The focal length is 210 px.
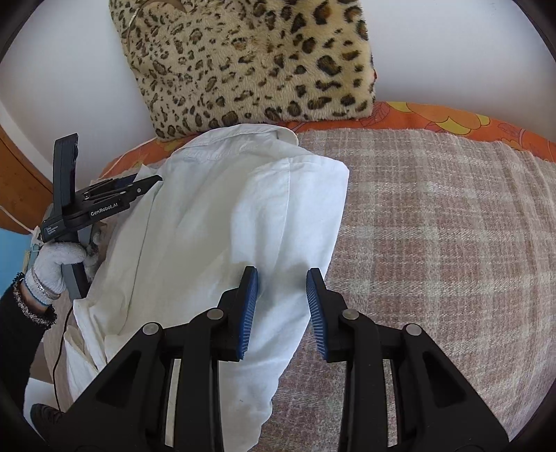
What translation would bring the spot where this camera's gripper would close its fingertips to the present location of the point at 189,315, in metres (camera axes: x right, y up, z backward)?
(-0.068, -0.035, -0.009)

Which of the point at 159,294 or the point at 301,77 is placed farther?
the point at 301,77

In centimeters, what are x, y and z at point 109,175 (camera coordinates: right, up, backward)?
(-40.9, 10.7, -39.1)

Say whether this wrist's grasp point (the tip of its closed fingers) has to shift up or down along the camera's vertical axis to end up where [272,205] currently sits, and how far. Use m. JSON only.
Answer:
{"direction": "up", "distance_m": 0.045}

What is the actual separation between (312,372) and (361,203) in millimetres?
121

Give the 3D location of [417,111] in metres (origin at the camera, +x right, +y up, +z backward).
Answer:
(0.164, 0.128, -0.189)

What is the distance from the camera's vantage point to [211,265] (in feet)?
0.51

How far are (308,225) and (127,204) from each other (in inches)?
7.85

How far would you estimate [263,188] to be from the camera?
0.13 metres

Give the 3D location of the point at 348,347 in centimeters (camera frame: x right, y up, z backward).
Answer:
(2.4, -4.5, -6.3)

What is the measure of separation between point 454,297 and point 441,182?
0.09 meters

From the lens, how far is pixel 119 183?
240 millimetres

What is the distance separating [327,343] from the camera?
0.216 feet

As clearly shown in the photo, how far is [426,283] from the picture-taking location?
10.8cm

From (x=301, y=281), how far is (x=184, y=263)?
0.337 ft

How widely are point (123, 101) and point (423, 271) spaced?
61.5 cm

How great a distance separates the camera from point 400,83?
21.6 cm

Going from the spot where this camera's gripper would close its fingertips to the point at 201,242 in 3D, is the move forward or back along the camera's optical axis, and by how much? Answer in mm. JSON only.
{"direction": "forward", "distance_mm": 39}

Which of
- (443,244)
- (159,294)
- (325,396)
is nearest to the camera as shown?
(325,396)

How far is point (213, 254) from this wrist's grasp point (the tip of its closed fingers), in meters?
0.06

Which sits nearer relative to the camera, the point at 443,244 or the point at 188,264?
the point at 443,244

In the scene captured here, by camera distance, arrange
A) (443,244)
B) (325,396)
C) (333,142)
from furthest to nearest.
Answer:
(333,142), (443,244), (325,396)

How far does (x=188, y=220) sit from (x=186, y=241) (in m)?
0.02

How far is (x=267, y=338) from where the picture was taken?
4.47 inches

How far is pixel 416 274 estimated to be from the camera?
11.3 cm

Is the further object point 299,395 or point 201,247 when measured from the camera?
point 201,247

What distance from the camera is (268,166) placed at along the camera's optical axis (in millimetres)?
138
